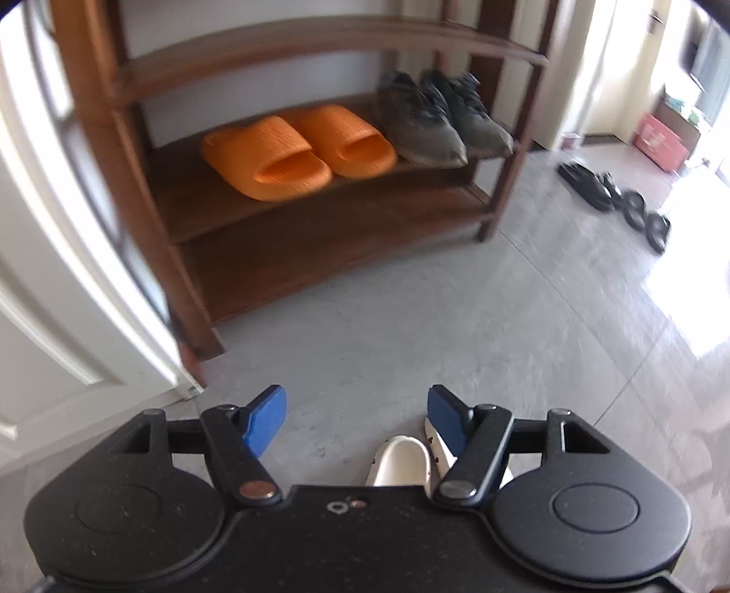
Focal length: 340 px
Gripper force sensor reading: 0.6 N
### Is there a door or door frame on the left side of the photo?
Yes, a white one.

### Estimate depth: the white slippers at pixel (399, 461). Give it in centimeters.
approximately 46.7 cm

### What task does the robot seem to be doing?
Tidying up footwear

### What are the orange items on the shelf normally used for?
Wearing on the feet

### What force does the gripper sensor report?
The gripper force sensor reports 0.6 N.

